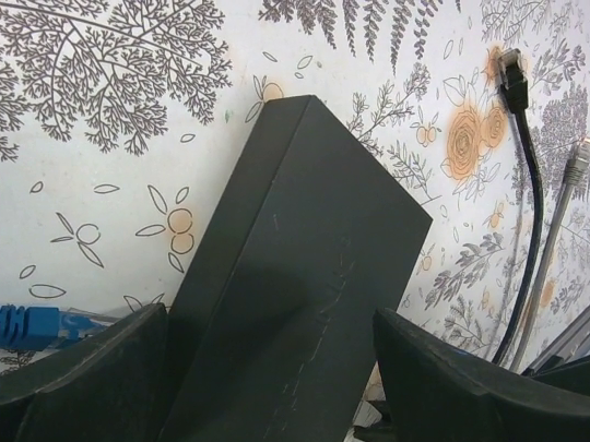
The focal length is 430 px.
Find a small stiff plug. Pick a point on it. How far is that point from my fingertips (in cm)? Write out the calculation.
Where the fingertips would meet: at (268, 317), depth ≈ 14.9 cm
Small stiff plug: at (512, 79), depth ≈ 26.8 cm
Forward = object depth - fingertip depth = 26.8 - 14.9 = 11.9 cm
Right of the fingertips ≈ 15.4 cm
Down from the fingertips ≈ -13.6 cm
Total distance = √(forward² + right² + down²) = √(11.9² + 15.4² + (-13.6)²) = 23.7 cm
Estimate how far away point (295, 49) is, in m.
0.17
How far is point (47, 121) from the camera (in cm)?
11.8
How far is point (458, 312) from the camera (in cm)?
30.2
